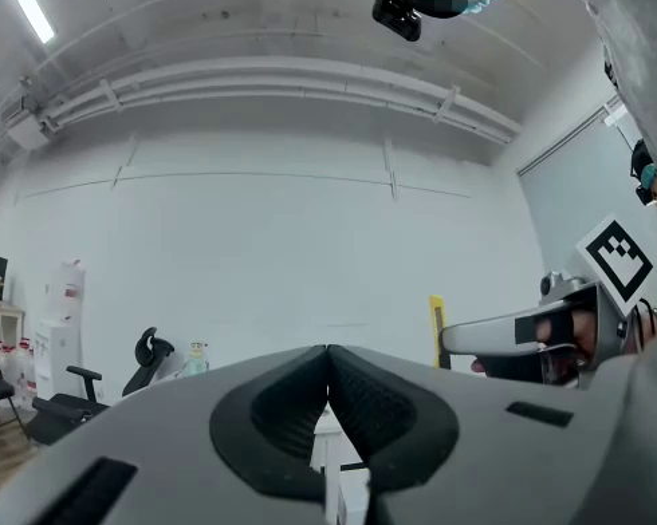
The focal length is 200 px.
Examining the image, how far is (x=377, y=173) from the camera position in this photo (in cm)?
160.1

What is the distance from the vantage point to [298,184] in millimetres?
1481

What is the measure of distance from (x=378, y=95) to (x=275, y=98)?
1121 millimetres

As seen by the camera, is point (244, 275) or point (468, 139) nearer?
point (244, 275)

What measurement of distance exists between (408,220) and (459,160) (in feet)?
3.748

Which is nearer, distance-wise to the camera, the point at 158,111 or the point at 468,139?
the point at 158,111

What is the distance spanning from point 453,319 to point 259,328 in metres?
1.414

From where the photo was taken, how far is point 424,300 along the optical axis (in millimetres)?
1409

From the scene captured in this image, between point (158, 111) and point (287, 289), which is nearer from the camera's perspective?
point (287, 289)

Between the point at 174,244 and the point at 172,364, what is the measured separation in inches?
32.93

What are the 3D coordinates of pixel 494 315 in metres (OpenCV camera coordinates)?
(1.442, 0.484, 1.463)

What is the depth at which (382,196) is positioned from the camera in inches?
61.30

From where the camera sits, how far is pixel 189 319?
1158mm

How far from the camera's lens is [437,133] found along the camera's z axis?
6.179 feet

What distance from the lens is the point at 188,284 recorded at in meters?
1.206

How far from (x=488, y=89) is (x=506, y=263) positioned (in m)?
1.846

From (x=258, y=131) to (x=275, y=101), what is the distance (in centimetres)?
51.0

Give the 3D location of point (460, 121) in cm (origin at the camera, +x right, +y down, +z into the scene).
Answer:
(123.4, -129.3, 142.0)

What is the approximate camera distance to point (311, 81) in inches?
46.33

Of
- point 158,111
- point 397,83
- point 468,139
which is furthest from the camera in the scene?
point 468,139

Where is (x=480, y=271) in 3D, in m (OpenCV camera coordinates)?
(1.335, 0.093, 1.537)

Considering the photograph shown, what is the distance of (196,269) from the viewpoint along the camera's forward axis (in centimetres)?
123.6

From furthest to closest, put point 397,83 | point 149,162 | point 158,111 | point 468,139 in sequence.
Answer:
1. point 468,139
2. point 158,111
3. point 149,162
4. point 397,83
